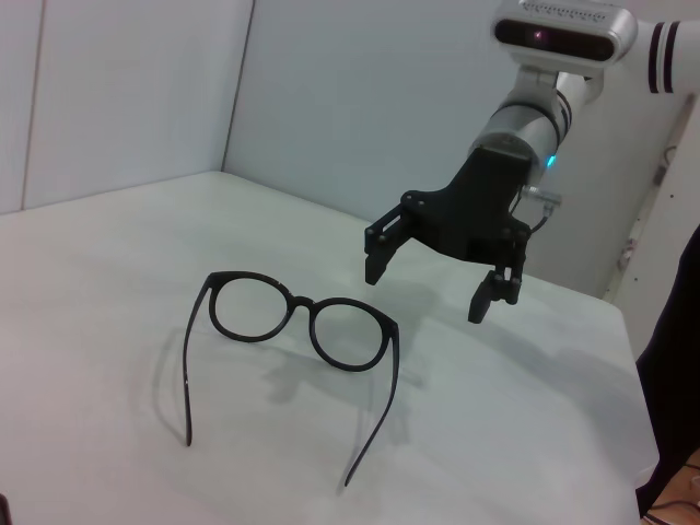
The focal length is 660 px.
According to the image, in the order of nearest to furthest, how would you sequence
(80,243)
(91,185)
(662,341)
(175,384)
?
(175,384) < (80,243) < (91,185) < (662,341)

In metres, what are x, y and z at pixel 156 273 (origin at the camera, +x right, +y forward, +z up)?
(-0.162, 0.582, -0.007)

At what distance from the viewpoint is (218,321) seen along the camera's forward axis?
1.645 feet

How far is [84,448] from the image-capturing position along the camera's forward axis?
0.351 meters

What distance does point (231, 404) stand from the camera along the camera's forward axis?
425 mm

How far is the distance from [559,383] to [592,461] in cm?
11.9

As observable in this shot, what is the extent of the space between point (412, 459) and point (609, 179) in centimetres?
172.4

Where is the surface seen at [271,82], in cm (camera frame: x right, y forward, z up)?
(-9.9, 93.2, 25.6)

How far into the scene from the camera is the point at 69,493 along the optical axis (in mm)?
319

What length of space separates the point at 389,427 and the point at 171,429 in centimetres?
14.5

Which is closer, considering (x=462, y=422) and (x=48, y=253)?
(x=462, y=422)

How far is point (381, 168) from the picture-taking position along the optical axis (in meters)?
0.915

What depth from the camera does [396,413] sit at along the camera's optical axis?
46.6 cm

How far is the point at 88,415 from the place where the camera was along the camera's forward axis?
0.378 meters

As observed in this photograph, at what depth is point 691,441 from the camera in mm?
1012

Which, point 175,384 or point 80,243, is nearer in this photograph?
point 175,384

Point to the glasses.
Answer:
(348, 334)

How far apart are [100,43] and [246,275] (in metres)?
0.319
